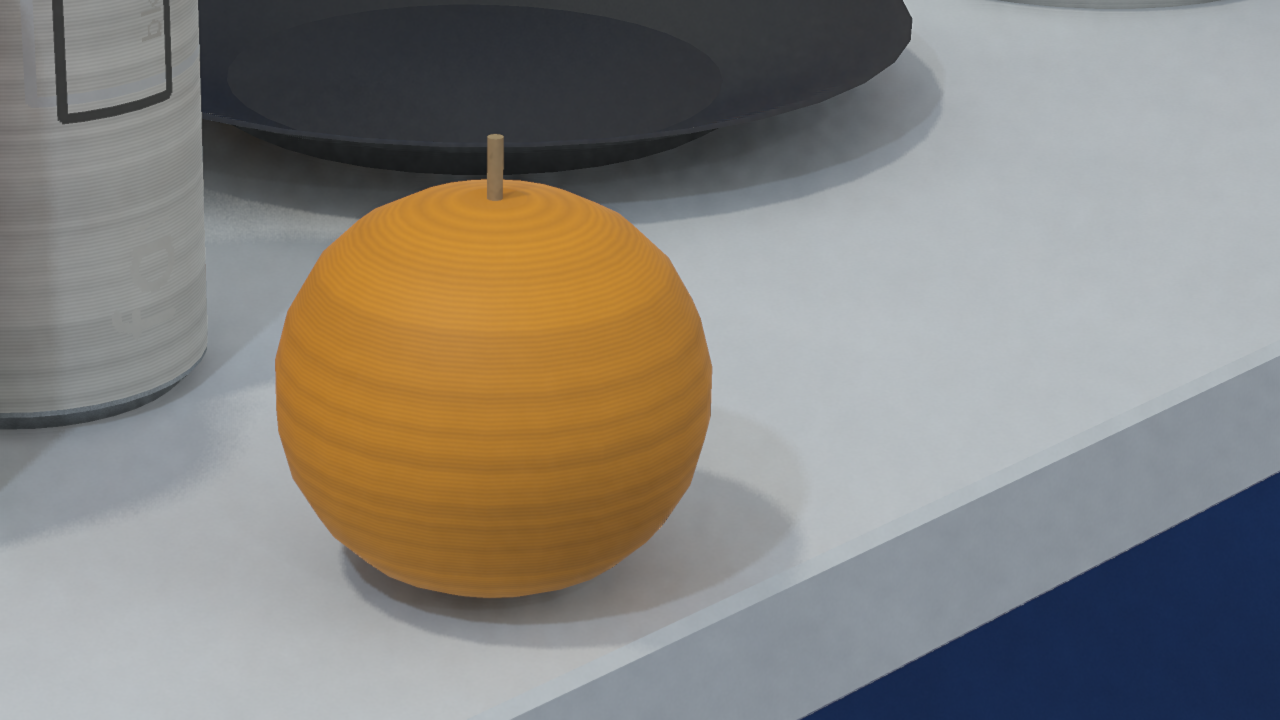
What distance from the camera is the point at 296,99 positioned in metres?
0.75

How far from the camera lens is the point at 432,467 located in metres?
0.49

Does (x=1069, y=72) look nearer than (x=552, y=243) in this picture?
No

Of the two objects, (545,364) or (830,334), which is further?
(830,334)

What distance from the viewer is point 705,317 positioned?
643mm

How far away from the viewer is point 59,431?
58.4 centimetres

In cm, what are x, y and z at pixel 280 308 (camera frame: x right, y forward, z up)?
(-7.1, 64.2, 1.0)

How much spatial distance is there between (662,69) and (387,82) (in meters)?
0.07

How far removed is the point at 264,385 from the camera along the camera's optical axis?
60.6 centimetres

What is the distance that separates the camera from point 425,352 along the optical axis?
491mm

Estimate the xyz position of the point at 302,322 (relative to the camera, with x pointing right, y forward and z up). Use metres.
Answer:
(-0.053, 0.508, 0.006)

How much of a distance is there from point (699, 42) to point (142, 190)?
0.25 m

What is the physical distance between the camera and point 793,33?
0.78m

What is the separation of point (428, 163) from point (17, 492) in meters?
0.17

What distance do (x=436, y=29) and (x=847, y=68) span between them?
119 millimetres

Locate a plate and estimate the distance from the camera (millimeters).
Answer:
(527, 74), 774 millimeters

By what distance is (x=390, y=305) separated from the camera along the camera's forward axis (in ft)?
1.63

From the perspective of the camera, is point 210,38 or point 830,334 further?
point 210,38
